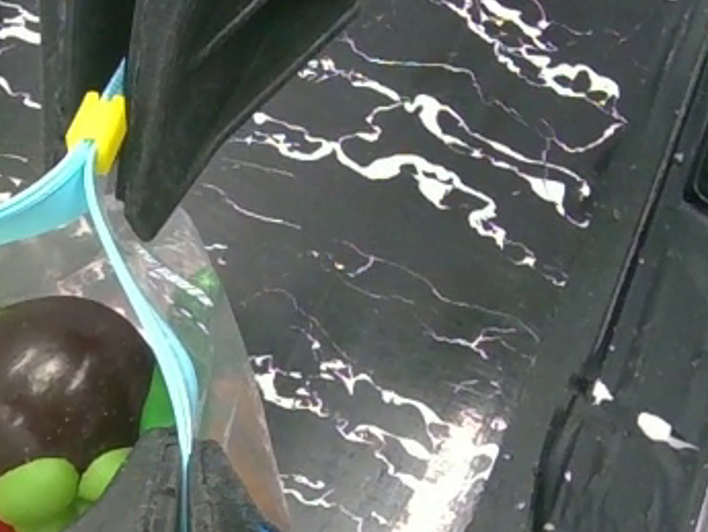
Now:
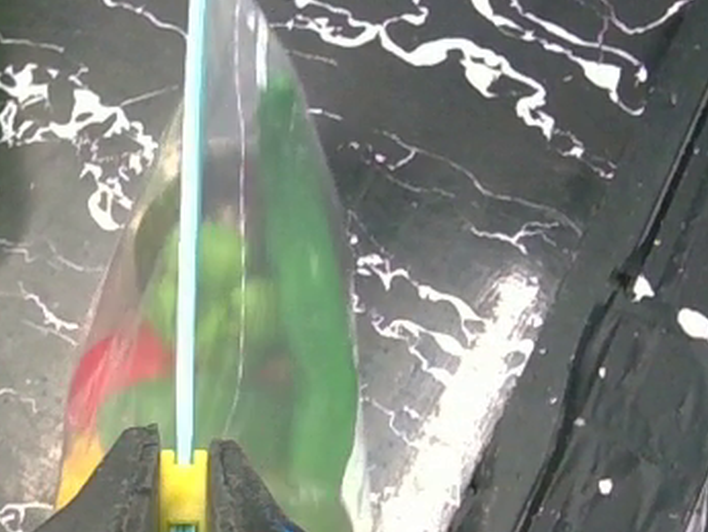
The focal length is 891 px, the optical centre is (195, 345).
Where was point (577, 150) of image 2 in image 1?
[529, 260]
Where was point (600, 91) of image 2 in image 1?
[547, 204]
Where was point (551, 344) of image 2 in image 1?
[515, 448]
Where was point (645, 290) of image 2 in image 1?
[604, 394]
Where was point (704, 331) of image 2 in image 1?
[664, 434]
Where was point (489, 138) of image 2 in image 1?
[444, 247]
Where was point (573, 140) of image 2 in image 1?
[525, 250]
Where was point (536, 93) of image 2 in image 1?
[487, 206]
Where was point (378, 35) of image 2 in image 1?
[334, 151]
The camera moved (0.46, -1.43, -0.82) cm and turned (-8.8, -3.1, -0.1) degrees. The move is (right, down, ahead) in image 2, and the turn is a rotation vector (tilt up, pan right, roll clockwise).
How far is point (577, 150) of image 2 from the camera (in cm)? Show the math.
In image 1: (529, 260)
Lens distortion: small
Corrected for the turn = (529, 260) rotated by (8.8, 3.1, 0.1) degrees = (596, 116)
Disparity in y = 116 − 150 = -34 px
Pixels from centre = 116 − 345 = -229 px
Depth = (focal length × move down − pixels from centre × move ahead) ÷ disparity = (891 × (-1.43) − (-229) × (-0.82)) ÷ (-34) = (-1274.13 − 187.78) ÷ (-34) = -1461.91 ÷ (-34) = 43.0 cm
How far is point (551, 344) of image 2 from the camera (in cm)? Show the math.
In image 1: (515, 448)
Lens distortion: small
Corrected for the turn = (515, 448) rotated by (8.8, 3.1, 0.1) degrees = (568, 312)
Disparity in y = 312 − 344 = -32 px
Pixels from centre = 312 − 345 = -33 px
Depth = (focal length × move down − pixels from centre × move ahead) ÷ disparity = (891 × (-1.43) − (-33) × (-0.82)) ÷ (-32) = (-1274.13 − 27.06) ÷ (-32) = -1301.19 ÷ (-32) = 40.7 cm
